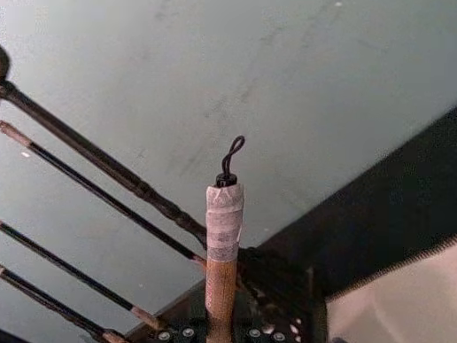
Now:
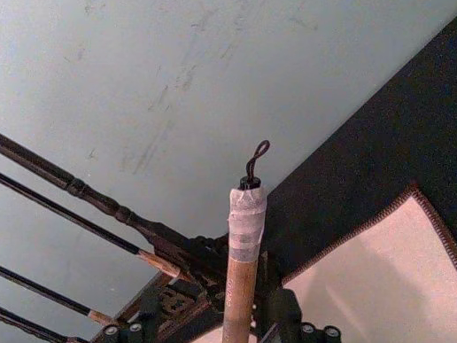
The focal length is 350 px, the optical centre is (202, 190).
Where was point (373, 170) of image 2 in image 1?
[432, 199]
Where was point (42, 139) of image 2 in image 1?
[97, 134]
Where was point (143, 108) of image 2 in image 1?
[198, 114]
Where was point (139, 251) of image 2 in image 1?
[194, 256]
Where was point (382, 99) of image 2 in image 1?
[445, 127]
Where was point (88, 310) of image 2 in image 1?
[131, 306]
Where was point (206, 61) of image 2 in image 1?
[269, 74]
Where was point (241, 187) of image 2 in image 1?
moved
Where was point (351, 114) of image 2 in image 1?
[408, 138]
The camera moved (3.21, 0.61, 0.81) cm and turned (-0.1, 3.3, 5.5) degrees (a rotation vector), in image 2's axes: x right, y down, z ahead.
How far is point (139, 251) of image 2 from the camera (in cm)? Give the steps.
Match in image 1: (194, 256)
Lens distortion: small
With the camera's turn undone = (194, 256) rotated by (0.1, -3.3, -5.5) degrees = (180, 257)
Parallax in x = 180 - 139 = 41 px
Pixels from centre = 180 - 202 = -22 px
Depth = (focal length · move right - pixels from centre · move ahead) / parallax = (350 · 3.21 - (-22) · 0.81) / 41 = (1123.5 - (-17.82)) / 41 = 1141.32 / 41 = 27.8 cm
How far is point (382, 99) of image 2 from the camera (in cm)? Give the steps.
Match in image 1: (445, 127)
Lens distortion: small
With the camera's turn undone = (445, 127) rotated by (0.1, -3.3, -5.5) degrees = (410, 107)
Parallax in x = 410 - 382 = 28 px
Pixels from centre = 410 - 202 = 208 px
Depth = (focal length · move right - pixels from centre · move ahead) / parallax = (350 · 3.21 - 208 · 0.81) / 28 = (1123.5 - 168.48) / 28 = 955.02 / 28 = 34.1 cm
